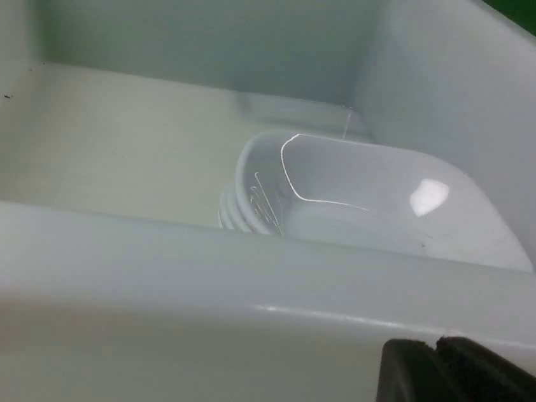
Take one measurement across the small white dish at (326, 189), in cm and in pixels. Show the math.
Real size ≈ 12.3 cm
Edge pixels: (236, 176), (498, 214)
Apparent size = √((498 - 236)² + (214 - 176)²) = 265 px
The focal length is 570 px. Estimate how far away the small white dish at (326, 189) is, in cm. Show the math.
Distance from the camera = focal length · real size / apparent size = 570 · 12.3 / 265 = 26.5 cm
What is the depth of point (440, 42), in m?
0.449
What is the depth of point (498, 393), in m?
0.095
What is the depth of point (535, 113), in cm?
32.6
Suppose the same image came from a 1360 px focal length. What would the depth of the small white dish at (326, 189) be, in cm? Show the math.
Distance from the camera = focal length · real size / apparent size = 1360 · 12.3 / 265 = 63.1 cm
